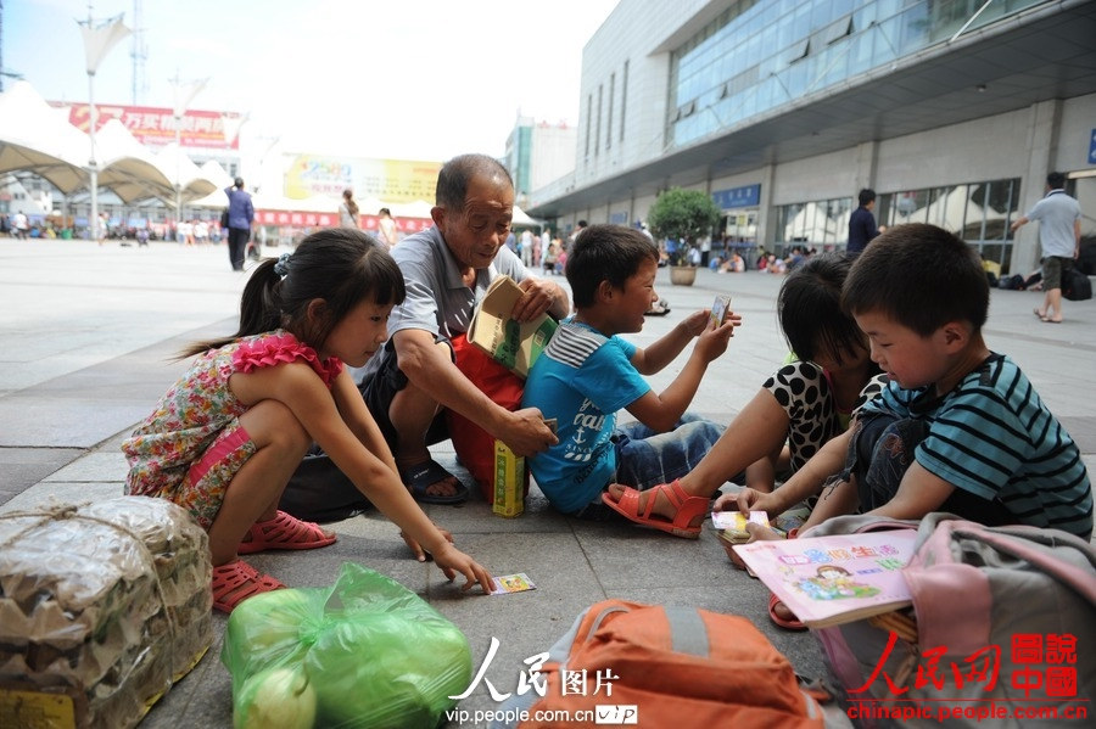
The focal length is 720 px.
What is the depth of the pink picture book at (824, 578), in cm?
126.0
